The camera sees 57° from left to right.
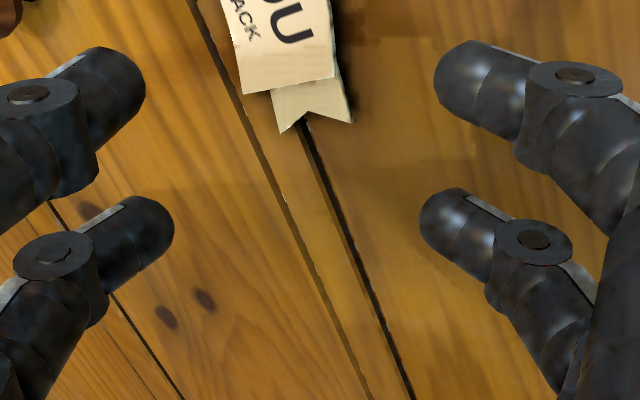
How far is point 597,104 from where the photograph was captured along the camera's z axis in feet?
0.314

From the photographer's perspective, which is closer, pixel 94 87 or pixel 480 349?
pixel 94 87

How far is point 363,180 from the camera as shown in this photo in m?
0.300

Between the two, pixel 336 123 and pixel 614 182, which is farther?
pixel 336 123

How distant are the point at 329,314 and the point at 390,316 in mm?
42

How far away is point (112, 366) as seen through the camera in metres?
0.533

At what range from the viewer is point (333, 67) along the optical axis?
0.254 m

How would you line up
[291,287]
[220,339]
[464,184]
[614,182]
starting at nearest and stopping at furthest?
1. [614,182]
2. [464,184]
3. [291,287]
4. [220,339]

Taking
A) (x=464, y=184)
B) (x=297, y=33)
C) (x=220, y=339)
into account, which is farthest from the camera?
(x=220, y=339)

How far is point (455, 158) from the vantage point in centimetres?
27.2

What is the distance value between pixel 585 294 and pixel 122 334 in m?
0.441

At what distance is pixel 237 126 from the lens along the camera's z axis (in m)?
0.310

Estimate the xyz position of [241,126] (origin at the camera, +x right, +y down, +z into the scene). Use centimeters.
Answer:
(-4.1, -3.8, 30.9)

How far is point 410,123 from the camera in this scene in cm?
27.0

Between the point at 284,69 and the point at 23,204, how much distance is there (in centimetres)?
18.4

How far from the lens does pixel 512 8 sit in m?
0.224

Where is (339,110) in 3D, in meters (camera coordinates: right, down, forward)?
(0.009, -0.040, 0.268)

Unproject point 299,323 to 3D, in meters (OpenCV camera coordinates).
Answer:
(-0.014, 0.081, 0.390)

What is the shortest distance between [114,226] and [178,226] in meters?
0.251

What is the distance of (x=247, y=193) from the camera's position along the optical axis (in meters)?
0.337

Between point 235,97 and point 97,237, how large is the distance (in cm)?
18.4

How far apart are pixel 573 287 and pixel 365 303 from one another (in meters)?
0.243

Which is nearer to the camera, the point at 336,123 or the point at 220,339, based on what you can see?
the point at 336,123
